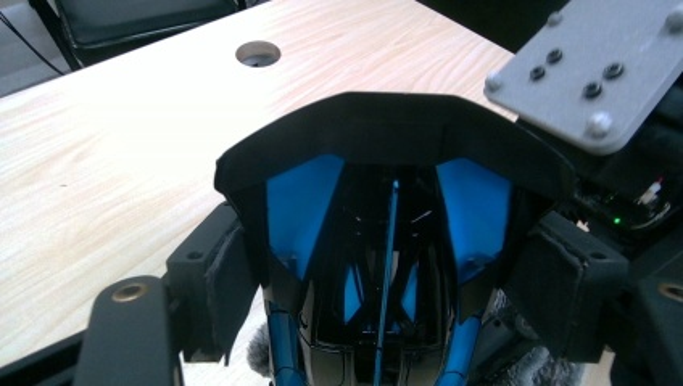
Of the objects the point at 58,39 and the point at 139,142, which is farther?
the point at 58,39

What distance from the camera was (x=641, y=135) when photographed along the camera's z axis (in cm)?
10.2

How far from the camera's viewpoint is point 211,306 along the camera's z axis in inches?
2.64

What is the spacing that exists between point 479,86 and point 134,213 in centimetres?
36.5

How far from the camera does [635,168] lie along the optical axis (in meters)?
0.113

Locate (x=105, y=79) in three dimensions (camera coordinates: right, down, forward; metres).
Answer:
(-0.230, -0.111, 0.339)

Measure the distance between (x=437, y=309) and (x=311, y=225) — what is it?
0.037 metres

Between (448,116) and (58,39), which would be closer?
(448,116)

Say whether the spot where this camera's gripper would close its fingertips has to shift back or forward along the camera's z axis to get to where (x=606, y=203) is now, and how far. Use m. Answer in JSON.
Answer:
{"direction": "forward", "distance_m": 0.018}

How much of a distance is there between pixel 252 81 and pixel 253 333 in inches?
9.80

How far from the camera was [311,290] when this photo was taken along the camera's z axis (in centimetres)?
8.5

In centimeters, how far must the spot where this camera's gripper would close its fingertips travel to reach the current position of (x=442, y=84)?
32.0

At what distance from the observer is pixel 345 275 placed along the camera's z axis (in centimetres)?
8.5

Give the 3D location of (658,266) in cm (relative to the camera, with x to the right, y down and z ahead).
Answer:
(10.5, 2.4, 11.5)

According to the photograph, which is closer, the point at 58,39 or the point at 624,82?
the point at 624,82

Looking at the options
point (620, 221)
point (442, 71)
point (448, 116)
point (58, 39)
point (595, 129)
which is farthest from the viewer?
point (58, 39)

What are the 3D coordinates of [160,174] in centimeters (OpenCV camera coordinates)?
(-14.7, -1.5, 28.4)

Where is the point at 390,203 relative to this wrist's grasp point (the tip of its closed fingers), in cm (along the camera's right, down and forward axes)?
(0.1, -0.4, -3.3)

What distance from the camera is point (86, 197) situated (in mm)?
266

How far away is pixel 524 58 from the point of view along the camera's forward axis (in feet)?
0.412

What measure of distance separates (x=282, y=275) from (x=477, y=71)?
403mm

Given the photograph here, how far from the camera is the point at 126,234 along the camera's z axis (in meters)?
0.252

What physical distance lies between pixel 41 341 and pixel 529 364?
26.7cm

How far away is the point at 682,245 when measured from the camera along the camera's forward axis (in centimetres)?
11.3

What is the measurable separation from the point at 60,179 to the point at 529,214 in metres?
0.327

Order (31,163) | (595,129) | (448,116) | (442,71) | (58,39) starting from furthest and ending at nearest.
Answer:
(58,39) > (442,71) > (31,163) > (595,129) > (448,116)

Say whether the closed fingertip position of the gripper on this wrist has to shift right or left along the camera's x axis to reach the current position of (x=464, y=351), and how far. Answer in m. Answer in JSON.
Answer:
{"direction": "right", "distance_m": 0.020}
